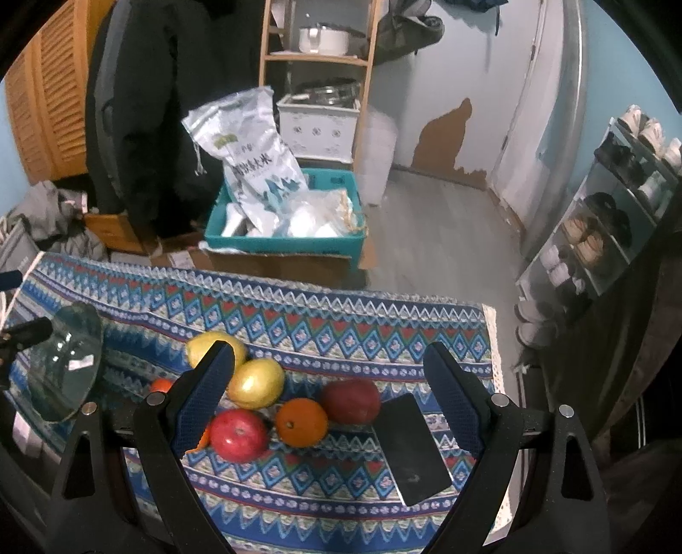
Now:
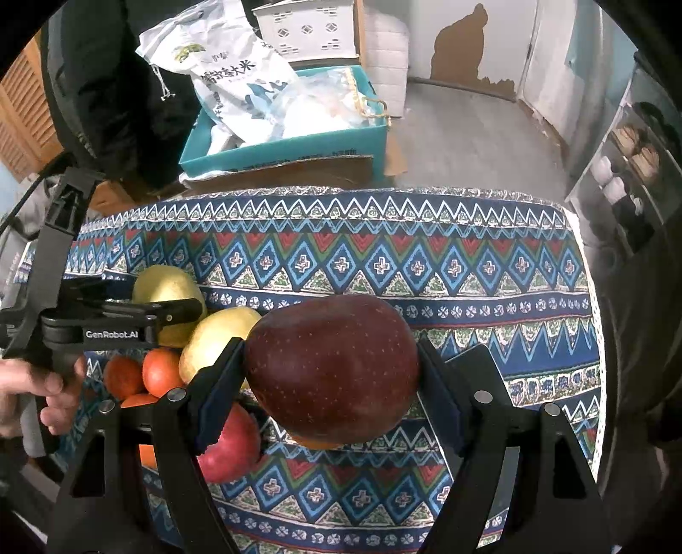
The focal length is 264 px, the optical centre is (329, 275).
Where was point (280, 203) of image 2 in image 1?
[290, 293]
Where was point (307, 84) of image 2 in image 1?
[311, 195]
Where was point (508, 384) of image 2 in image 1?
[426, 416]
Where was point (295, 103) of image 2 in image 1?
[300, 208]
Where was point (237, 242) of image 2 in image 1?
[258, 314]
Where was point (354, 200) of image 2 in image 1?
[337, 299]
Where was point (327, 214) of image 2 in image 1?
[320, 306]
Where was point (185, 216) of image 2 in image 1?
[219, 288]
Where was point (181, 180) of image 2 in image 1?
[201, 247]
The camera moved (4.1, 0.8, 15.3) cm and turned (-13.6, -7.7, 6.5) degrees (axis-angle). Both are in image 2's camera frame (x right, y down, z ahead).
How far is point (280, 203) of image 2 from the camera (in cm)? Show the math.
In image 1: (290, 293)
Lens distortion: small
Without the rotation = (290, 293) rotated by (13.6, 7.7, -6.5) degrees = (324, 232)
Shift in x = 324 - 280 = 44 px
Pixels from centre = 324 - 329 = -5 px
Depth = (focal length * move right - pixels from centre * move ahead) / shift = (264 * 4.1 - (-5) * 15.3) / 44 = (1082.4 - (-76.5)) / 44 = 1158.9 / 44 = 26.3 cm
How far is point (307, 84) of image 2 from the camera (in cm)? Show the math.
In image 1: (311, 195)
Lens distortion: too large to triangulate
Estimated depth: about 33.9 cm
